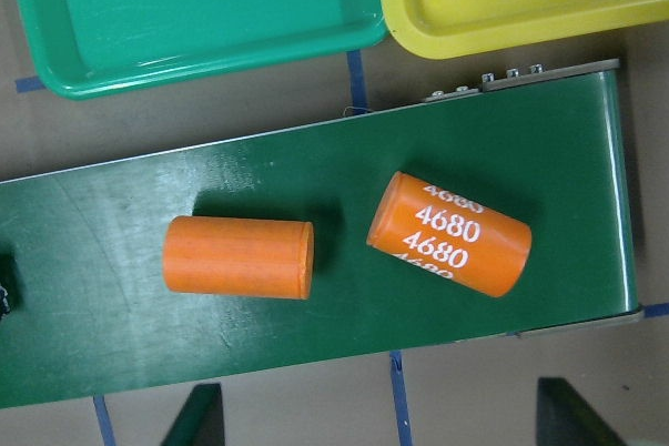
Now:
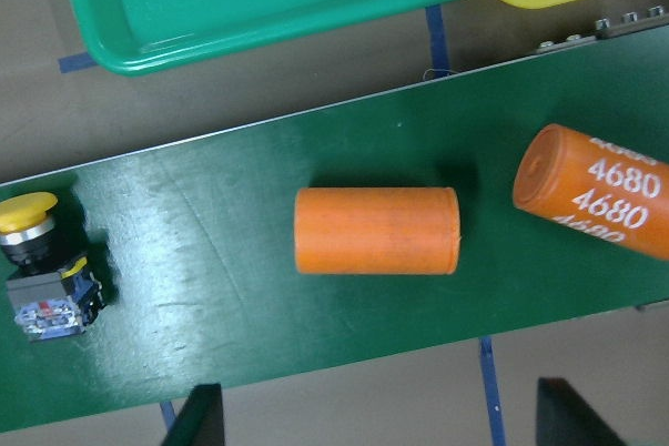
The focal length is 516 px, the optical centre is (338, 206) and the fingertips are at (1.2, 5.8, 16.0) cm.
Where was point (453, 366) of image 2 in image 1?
[363, 381]
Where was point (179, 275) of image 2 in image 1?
[77, 287]
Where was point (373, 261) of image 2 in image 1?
[231, 284]
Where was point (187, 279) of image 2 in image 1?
[83, 291]
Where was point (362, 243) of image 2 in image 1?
[220, 268]
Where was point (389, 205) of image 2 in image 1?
[248, 236]
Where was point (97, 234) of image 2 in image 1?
[4, 246]
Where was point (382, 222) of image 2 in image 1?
[239, 250]
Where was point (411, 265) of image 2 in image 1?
[265, 290]
